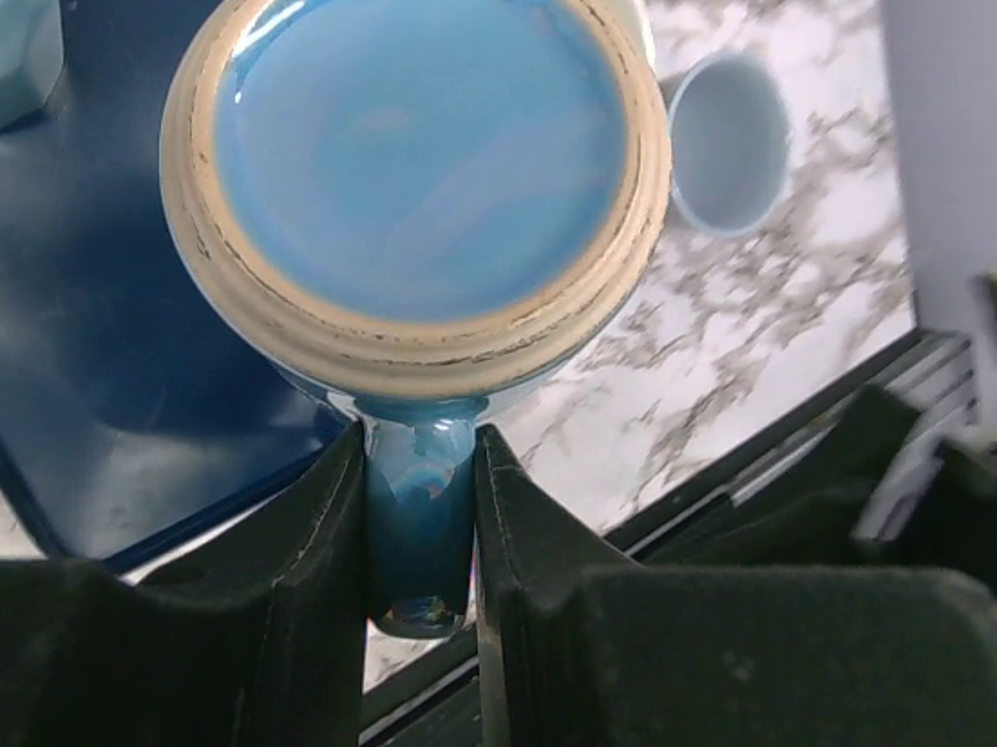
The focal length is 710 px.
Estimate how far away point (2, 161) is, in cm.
27.9
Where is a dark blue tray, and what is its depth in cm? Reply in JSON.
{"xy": [127, 422], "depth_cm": 31.3}
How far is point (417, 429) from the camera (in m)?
0.11
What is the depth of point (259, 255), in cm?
9.2
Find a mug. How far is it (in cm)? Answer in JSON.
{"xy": [417, 151], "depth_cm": 9.6}
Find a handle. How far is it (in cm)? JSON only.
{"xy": [420, 492], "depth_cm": 11.1}
